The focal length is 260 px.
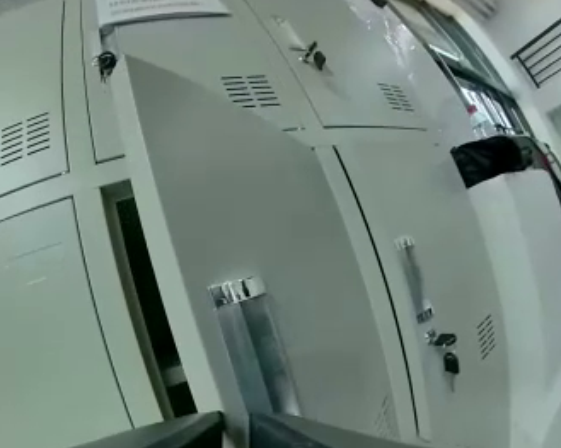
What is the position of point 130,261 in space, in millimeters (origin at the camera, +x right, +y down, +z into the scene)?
(-153, 33, 234)

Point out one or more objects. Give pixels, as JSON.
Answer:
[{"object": "locker door", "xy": [251, 198]}, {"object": "handle", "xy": [251, 343]}]

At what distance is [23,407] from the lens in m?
0.135

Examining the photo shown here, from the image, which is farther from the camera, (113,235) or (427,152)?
(427,152)

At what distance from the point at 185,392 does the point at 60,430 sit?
0.473 ft

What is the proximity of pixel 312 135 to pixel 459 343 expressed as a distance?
0.388 metres

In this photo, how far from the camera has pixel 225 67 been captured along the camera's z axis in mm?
370

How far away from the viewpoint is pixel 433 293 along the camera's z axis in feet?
1.170

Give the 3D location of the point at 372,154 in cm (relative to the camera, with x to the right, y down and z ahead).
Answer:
(14.1, -10.9, 40.4)

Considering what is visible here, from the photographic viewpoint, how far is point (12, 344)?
15.5cm

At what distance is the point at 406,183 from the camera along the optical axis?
411 millimetres

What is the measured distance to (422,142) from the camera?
1.557 feet

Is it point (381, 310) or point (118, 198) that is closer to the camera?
point (118, 198)

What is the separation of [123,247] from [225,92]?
25.1 centimetres

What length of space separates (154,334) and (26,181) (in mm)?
236

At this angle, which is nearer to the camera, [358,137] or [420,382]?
[420,382]

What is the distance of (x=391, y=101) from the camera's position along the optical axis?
0.486m

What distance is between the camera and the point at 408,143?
45.3cm
